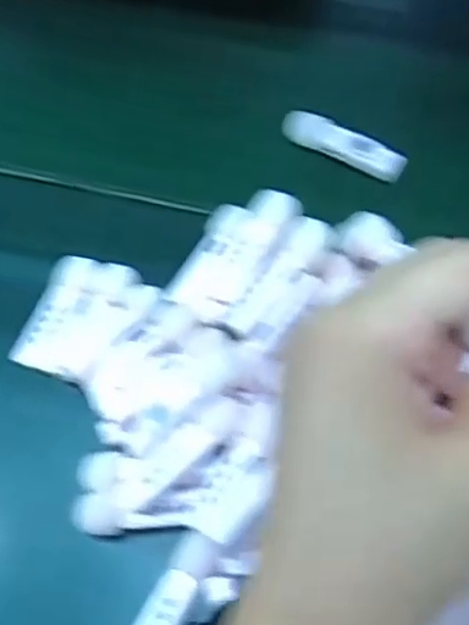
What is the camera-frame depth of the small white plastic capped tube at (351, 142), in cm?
42.6
